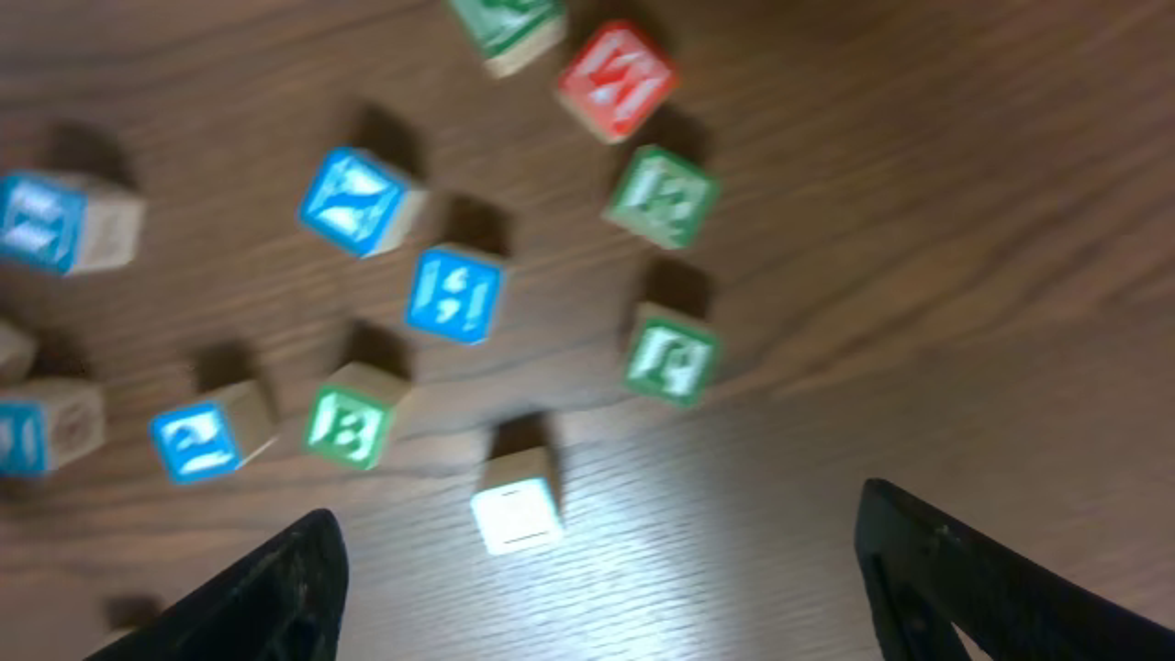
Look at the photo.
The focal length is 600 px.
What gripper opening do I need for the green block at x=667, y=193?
3.2 cm
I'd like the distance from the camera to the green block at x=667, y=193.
21.8 cm
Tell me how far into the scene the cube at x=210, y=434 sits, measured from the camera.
23.9 cm
